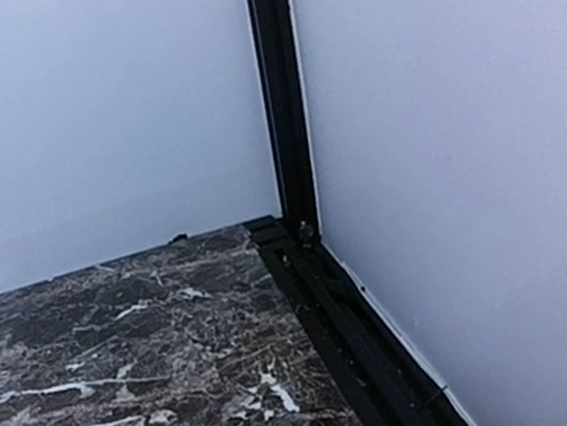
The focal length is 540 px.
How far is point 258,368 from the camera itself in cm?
32.6

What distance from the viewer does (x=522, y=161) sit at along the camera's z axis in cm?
21.8

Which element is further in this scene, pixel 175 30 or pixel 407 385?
pixel 175 30

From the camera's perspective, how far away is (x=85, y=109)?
0.461m

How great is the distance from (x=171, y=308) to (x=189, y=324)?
1.10 inches

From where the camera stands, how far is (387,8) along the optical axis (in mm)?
299

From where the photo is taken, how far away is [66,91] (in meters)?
0.450

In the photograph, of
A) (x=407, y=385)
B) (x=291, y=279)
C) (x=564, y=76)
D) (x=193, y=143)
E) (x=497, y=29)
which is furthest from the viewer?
(x=193, y=143)

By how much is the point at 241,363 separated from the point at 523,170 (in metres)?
0.210

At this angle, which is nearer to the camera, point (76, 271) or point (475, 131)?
point (475, 131)

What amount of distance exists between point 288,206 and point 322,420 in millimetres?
288

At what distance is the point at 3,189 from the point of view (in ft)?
1.513

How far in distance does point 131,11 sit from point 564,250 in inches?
15.59

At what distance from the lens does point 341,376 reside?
0.322 meters

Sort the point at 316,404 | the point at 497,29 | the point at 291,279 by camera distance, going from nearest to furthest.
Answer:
1. the point at 497,29
2. the point at 316,404
3. the point at 291,279

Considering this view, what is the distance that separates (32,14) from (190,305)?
11.27 inches

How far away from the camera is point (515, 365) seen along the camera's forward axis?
0.253 m

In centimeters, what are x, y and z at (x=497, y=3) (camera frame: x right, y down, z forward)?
(8.9, -8.9, 20.4)

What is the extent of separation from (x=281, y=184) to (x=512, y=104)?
0.338m

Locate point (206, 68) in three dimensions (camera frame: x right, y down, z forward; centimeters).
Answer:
(-7.0, -13.4, 48.3)

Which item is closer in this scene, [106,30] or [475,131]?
[475,131]

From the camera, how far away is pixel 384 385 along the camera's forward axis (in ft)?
1.041

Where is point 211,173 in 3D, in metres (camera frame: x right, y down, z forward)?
(-0.070, -0.039, 0.523)
